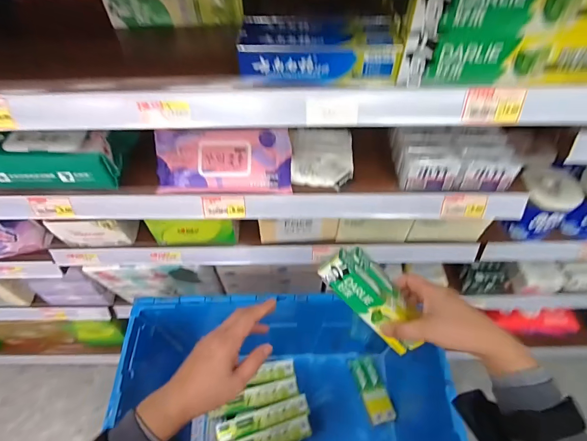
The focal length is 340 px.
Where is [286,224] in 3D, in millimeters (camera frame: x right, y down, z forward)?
(-13, 9, 650)

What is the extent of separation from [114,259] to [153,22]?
459 mm

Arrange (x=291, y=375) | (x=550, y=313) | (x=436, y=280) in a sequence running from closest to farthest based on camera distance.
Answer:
(x=291, y=375) < (x=436, y=280) < (x=550, y=313)

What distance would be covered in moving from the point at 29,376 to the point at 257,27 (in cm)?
155.2

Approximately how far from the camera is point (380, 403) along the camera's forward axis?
0.768 metres

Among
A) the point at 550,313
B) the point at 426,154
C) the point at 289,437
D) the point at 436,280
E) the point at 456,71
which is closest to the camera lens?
the point at 456,71

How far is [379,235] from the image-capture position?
2.255 feet

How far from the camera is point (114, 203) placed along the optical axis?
1.986ft

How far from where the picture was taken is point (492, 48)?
0.390 metres

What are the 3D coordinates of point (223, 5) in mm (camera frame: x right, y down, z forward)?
(-99, -302, 496)

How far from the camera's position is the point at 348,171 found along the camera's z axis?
56.4 cm

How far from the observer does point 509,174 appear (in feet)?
1.727

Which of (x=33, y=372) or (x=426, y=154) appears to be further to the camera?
(x=33, y=372)

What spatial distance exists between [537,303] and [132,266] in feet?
3.948

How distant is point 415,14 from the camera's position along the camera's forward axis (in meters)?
0.362

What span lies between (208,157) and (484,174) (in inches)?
16.85

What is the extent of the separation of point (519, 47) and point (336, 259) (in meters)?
0.309

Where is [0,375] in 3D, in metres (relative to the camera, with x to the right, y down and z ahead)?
(-1.126, 0.597, 1.265)

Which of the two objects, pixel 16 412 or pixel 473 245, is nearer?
pixel 473 245

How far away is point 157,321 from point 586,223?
34.64 inches

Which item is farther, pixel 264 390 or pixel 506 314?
pixel 506 314

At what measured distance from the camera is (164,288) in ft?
2.789

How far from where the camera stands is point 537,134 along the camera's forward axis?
725 mm
